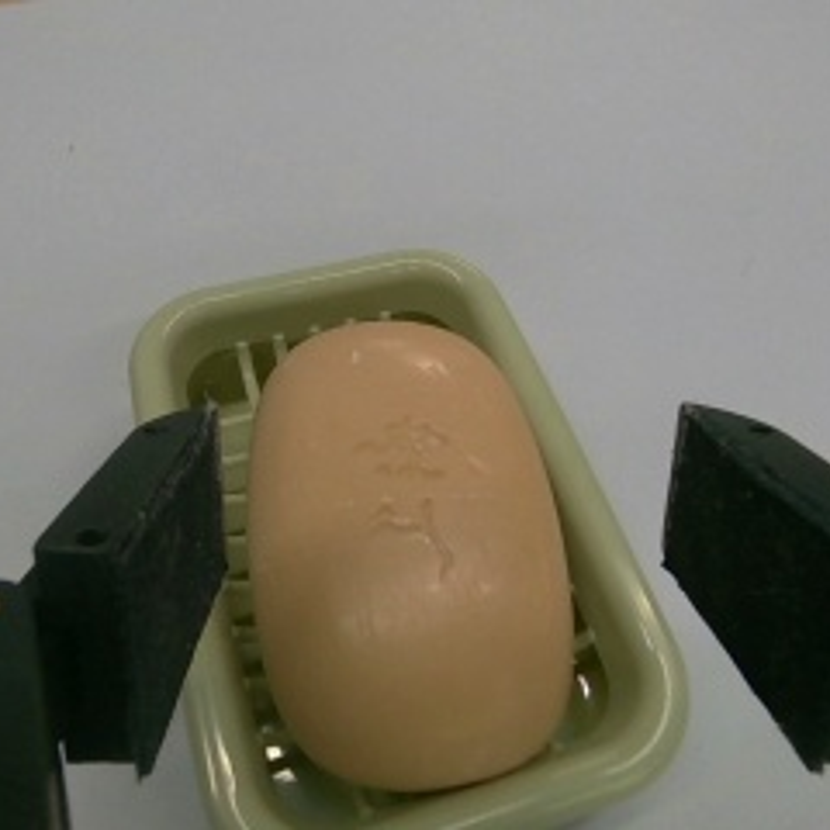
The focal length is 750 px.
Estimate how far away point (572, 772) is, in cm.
11.9
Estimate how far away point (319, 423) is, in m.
0.137
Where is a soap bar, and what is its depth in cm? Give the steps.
Position in the image: (413, 541)
Opposite edges: (251, 574), (560, 536)
Size in the image = sqrt((560 - 251)**2 + (574 - 536)**2) = 311 px
Physical size ~ 5.3 cm
Distance = focal length * physical size / size in the image = 750 * 5.3 / 311 = 12.8 cm
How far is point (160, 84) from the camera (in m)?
0.258
